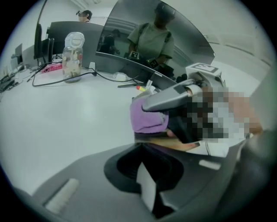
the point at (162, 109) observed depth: 0.101 meters
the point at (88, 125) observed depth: 0.106 meters
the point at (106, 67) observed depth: 0.331 meters
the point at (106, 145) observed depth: 0.094 meters
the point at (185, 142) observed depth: 0.104 meters
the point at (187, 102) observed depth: 0.087 meters
